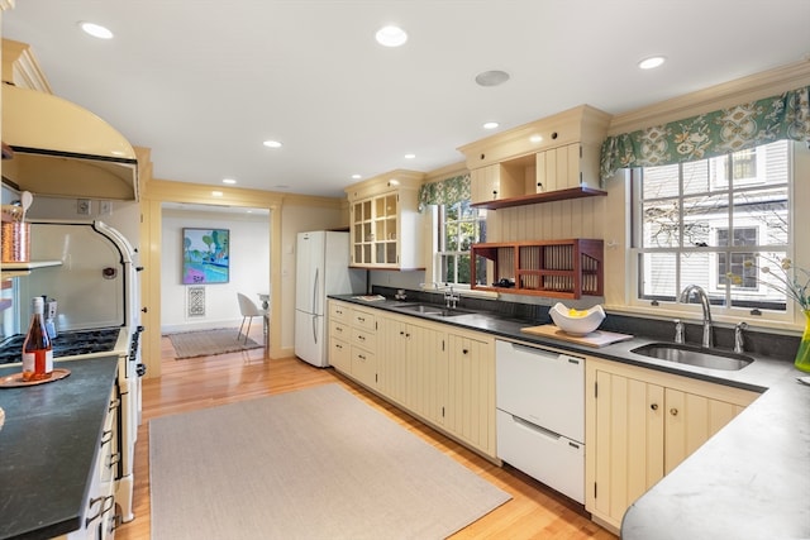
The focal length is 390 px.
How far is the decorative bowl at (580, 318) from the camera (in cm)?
234.2
